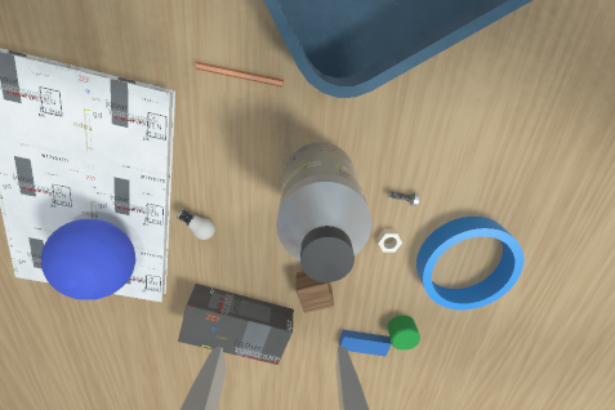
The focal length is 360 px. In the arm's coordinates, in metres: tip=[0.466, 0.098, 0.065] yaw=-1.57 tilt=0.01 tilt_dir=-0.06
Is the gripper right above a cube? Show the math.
Cube: at (313, 293)
Going straight down, the gripper lands at: (290, 228)
Gap right in the picture ≈ 0.016 m
Gap up in the picture ≈ -0.108 m
Picture right, in the arm's axes = (cos(yaw), sin(yaw)) = (cos(-1.57), sin(-1.57)) = (0.001, -1.000)
Picture up, in the arm's axes = (-sin(yaw), cos(yaw)) = (1.000, 0.001)
Move = gap right * picture right + gap up * picture up = 0.016 * (0.001, -1.000) + (-0.108) * (1.000, 0.001) = (-0.108, -0.016) m
Goal = tip + move = (0.466, 0.098) + (-0.108, -0.016) = (0.358, 0.082) m
Length of the move = sqrt((-0.108)^2 + (-0.016)^2) = 0.109 m
Lined up (within 0.02 m)? 0.109 >= 0.02, so no
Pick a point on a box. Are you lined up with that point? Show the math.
Box: at (236, 324)
Going straight down, the gripper lands at: (290, 228)
Gap right in the picture ≈ -0.059 m
Gap up in the picture ≈ -0.141 m
Picture right, in the arm's axes = (cos(yaw), sin(yaw)) = (cos(-1.57), sin(-1.57)) = (0.001, -1.000)
Picture up, in the arm's axes = (-sin(yaw), cos(yaw)) = (1.000, 0.001)
Move = gap right * picture right + gap up * picture up = -0.059 * (0.001, -1.000) + (-0.141) * (1.000, 0.001) = (-0.141, 0.059) m
Goal = tip + move = (0.466, 0.098) + (-0.141, 0.059) = (0.325, 0.157) m
Length of the move = sqrt((-0.141)^2 + 0.059^2) = 0.153 m
Lined up (within 0.02 m)? 0.153 >= 0.02, so no
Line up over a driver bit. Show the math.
Driver bit: at (239, 74)
Going straight down, the gripper lands at: (290, 228)
Gap right in the picture ≈ -0.039 m
Gap up in the picture ≈ 0.077 m
Picture right, in the arm's axes = (cos(yaw), sin(yaw)) = (cos(-1.57), sin(-1.57)) = (0.001, -1.000)
Picture up, in the arm's axes = (-sin(yaw), cos(yaw)) = (1.000, 0.001)
Move = gap right * picture right + gap up * picture up = -0.039 * (0.001, -1.000) + 0.077 * (1.000, 0.001) = (0.077, 0.039) m
Goal = tip + move = (0.466, 0.098) + (0.077, 0.039) = (0.543, 0.137) m
Length of the move = sqrt(0.077^2 + 0.039^2) = 0.086 m
Lined up before the move (within 0.02 m)? 0.086 >= 0.02, so no
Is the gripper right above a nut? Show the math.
Nut: at (392, 244)
Going straight down, the gripper lands at: (290, 228)
Gap right in the picture ≈ 0.091 m
Gap up in the picture ≈ -0.071 m
Picture right, in the arm's axes = (cos(yaw), sin(yaw)) = (cos(-1.57), sin(-1.57)) = (0.001, -1.000)
Picture up, in the arm's axes = (-sin(yaw), cos(yaw)) = (1.000, 0.001)
Move = gap right * picture right + gap up * picture up = 0.091 * (0.001, -1.000) + (-0.071) * (1.000, 0.001) = (-0.071, -0.091) m
Goal = tip + move = (0.466, 0.098) + (-0.071, -0.091) = (0.395, 0.007) m
Length of the move = sqrt((-0.071)^2 + (-0.091)^2) = 0.115 m
Lined up (within 0.02 m)? 0.115 >= 0.02, so no
